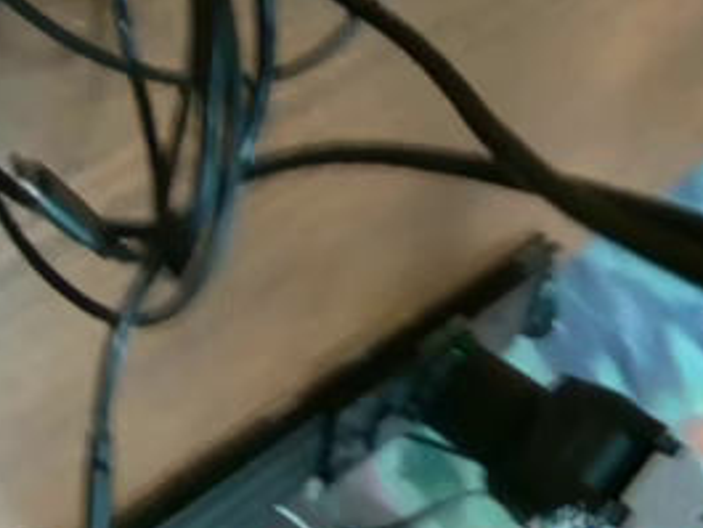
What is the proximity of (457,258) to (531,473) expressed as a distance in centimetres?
15.4

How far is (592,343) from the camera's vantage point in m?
1.148

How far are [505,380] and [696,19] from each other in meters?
0.349

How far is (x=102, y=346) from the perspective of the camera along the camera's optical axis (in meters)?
0.346

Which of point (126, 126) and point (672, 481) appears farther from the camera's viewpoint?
point (672, 481)

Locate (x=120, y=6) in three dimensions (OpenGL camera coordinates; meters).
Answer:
(-0.074, 0.083, -0.274)

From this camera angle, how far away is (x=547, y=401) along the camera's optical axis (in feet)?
1.555

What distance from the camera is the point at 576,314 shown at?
114.9cm

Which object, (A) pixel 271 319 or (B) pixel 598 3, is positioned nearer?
(A) pixel 271 319

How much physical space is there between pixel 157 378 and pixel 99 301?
0.215 ft

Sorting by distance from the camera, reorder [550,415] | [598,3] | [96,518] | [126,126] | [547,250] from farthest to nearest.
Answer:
[547,250] > [598,3] > [550,415] > [96,518] > [126,126]

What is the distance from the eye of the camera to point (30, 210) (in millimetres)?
283

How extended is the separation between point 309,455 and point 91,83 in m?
0.280

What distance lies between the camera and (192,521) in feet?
1.435

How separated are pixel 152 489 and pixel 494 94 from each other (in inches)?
11.13

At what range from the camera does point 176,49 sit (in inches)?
11.82

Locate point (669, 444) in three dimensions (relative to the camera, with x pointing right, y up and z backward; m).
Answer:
(0.162, -0.093, -0.448)

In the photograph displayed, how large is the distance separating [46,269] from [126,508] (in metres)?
0.168

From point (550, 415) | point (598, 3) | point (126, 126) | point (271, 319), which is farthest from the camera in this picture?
point (598, 3)

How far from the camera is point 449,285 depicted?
571mm

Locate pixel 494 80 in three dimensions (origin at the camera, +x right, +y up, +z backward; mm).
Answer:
(78, 100, -482)

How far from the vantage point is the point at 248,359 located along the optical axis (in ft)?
1.425
